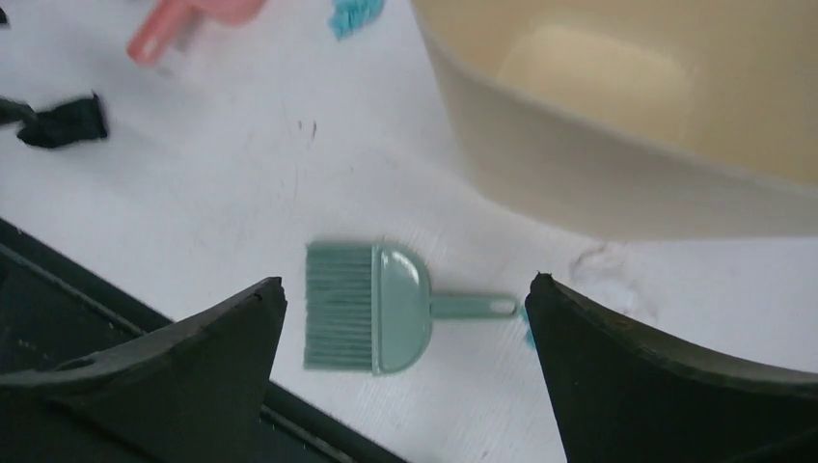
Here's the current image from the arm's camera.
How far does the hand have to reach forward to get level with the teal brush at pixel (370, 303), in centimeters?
11.6 cm.

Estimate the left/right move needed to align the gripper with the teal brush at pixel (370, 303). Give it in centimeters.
Left by 3.5 cm.

